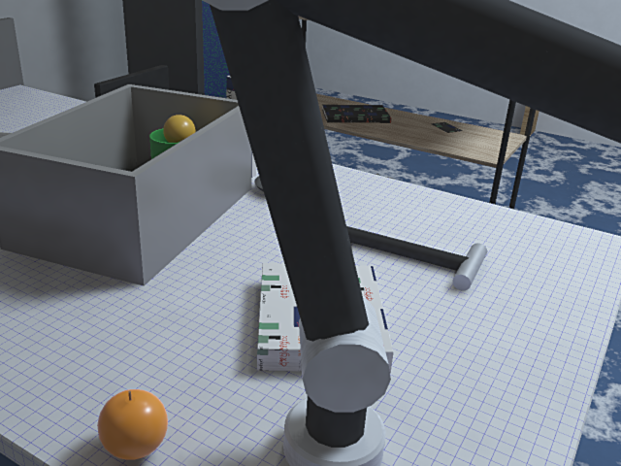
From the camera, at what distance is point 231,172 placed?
113.3 centimetres

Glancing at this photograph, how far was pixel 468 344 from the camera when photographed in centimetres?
84.1

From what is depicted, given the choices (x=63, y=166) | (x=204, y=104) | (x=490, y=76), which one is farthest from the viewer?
(x=204, y=104)

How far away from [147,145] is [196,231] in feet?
1.006

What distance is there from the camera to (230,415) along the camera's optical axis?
0.703 meters

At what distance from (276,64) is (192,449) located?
408mm

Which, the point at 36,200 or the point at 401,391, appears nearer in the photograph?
the point at 401,391

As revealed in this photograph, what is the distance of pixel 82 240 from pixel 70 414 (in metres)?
0.305

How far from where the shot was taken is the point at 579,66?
43.0cm

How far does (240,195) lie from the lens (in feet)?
3.911

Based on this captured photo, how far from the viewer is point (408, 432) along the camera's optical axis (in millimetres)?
697

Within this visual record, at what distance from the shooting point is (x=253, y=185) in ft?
4.106

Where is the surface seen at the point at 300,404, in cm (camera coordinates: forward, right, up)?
(67.5, -1.1, -17.9)

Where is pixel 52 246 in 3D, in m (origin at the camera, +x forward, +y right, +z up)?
(0.947, -0.384, -0.019)

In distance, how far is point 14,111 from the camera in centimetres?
159.0

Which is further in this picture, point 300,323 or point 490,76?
point 300,323

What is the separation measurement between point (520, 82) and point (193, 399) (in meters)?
0.486
